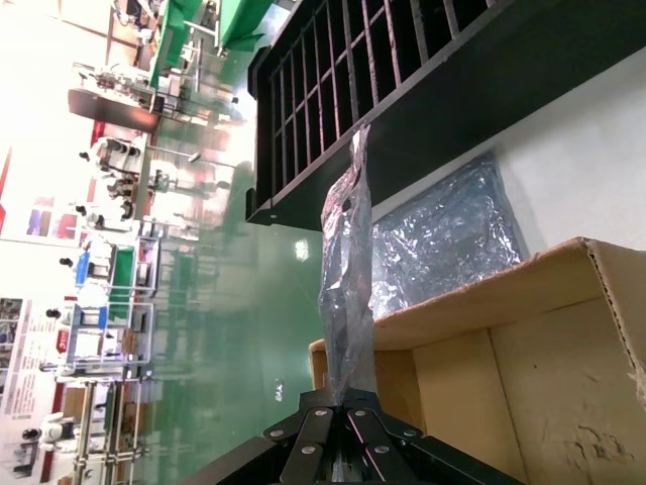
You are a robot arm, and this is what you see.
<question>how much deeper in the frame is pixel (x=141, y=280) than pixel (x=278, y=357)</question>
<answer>11.9 feet.</answer>
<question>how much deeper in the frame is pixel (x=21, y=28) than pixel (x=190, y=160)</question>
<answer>3.3 feet.</answer>
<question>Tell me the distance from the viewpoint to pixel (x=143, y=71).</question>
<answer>21.0 feet.</answer>
